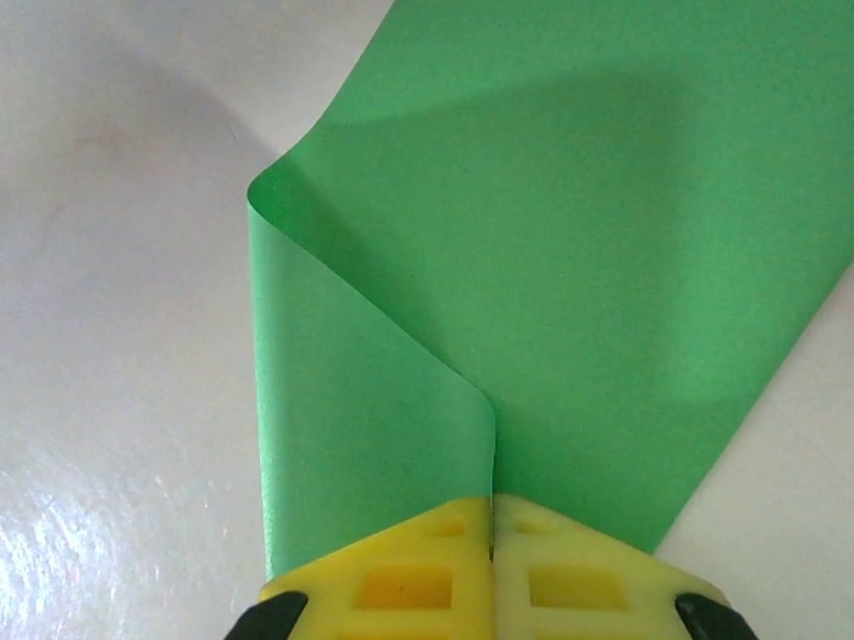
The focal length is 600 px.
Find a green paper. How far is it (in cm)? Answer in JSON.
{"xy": [599, 171], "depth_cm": 10.0}
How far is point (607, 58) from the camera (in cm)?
10.3
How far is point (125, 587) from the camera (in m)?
0.126
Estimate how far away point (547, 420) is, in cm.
9.7
